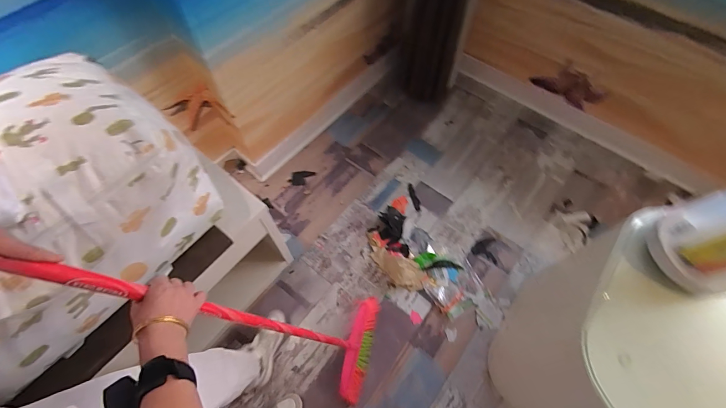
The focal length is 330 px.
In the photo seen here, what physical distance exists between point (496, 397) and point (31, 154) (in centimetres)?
130.9

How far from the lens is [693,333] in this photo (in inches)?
29.02

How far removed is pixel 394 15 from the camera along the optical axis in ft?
4.501

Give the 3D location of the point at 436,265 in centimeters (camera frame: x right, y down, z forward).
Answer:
(27.7, 23.1, 124.0)

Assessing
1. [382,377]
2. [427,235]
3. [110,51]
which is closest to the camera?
[110,51]

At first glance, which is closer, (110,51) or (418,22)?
(110,51)

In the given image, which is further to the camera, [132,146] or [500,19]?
[500,19]

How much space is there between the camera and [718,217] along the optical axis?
0.623 metres

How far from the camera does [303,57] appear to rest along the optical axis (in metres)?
1.171

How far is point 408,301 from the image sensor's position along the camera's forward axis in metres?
1.198

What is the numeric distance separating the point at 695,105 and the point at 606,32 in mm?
432

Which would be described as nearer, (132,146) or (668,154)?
(132,146)

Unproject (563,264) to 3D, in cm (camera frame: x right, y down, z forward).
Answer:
(65.1, 19.7, 106.7)

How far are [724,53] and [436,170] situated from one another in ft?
3.427

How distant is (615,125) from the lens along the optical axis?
1.446m

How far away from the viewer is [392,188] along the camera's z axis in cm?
139.1

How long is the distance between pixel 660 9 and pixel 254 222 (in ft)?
5.126

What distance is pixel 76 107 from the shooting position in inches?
22.91

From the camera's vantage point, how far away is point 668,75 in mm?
1268

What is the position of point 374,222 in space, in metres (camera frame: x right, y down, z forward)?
(0.046, 0.076, 1.343)

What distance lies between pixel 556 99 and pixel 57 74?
68.81 inches

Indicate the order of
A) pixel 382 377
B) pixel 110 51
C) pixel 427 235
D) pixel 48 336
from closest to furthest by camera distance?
pixel 48 336, pixel 110 51, pixel 382 377, pixel 427 235

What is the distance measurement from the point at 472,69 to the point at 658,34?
67.4 cm
